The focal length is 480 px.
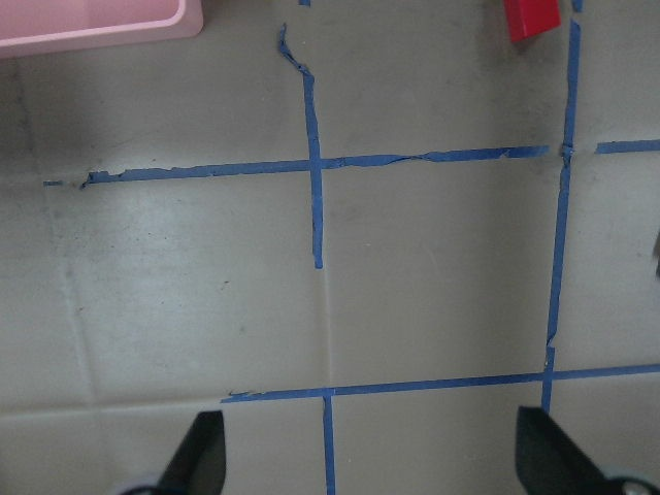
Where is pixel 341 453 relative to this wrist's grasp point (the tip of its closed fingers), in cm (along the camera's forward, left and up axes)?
(36.8, 0.0, -16.8)

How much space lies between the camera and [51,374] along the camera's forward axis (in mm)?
485

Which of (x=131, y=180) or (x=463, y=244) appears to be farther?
(x=463, y=244)

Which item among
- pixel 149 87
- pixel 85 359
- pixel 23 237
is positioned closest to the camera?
pixel 149 87

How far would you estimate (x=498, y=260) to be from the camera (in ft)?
1.555

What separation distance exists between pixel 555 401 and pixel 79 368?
50.3cm

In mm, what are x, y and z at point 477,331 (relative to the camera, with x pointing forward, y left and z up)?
(494, -152, -85)

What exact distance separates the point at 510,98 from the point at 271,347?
33.0cm

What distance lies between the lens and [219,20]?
404 mm

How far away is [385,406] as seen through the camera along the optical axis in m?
0.514

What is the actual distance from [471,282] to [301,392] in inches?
8.27

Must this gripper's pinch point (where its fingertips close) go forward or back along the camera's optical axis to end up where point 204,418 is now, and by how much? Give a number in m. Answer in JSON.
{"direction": "back", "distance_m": 0.021}

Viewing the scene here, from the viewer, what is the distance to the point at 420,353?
498 mm

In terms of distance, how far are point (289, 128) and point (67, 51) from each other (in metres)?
0.198

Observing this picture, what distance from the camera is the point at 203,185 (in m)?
0.441

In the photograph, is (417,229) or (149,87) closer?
(149,87)

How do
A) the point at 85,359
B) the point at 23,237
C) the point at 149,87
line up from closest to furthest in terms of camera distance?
1. the point at 149,87
2. the point at 23,237
3. the point at 85,359

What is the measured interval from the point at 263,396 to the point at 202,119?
28.5 cm

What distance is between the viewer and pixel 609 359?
0.511 metres

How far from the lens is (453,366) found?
504 millimetres

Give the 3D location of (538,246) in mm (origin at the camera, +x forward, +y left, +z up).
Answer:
(472, -205, 2)

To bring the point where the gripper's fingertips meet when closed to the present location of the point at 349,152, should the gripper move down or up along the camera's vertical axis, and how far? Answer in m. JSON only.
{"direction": "up", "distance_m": 0.147}

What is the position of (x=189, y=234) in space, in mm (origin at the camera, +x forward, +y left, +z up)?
(453, 134, 14)

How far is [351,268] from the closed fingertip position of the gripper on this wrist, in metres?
0.312

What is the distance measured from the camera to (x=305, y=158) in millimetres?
439

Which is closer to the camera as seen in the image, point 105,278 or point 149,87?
point 149,87

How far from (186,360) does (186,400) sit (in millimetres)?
47
